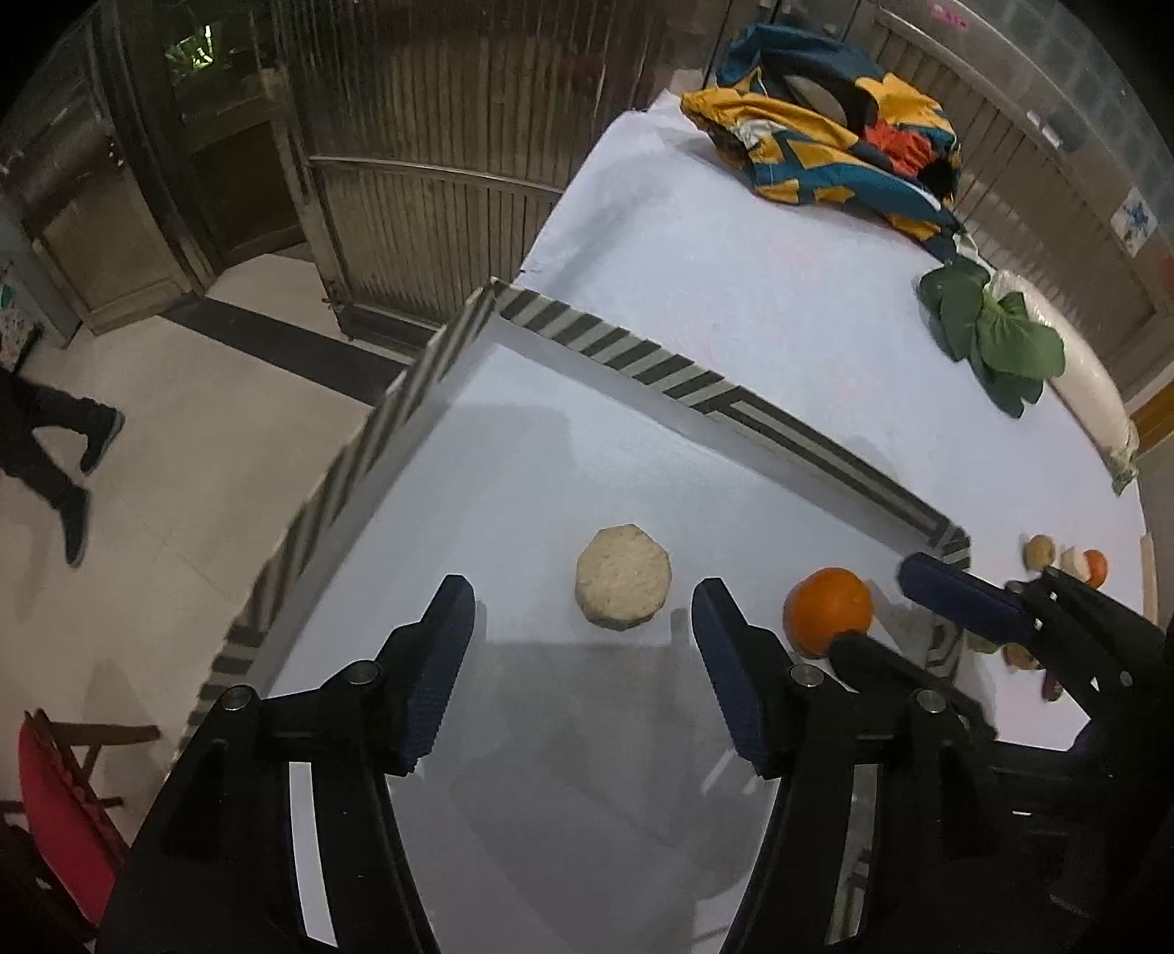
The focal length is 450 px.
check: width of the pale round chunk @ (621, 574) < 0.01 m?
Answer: nope
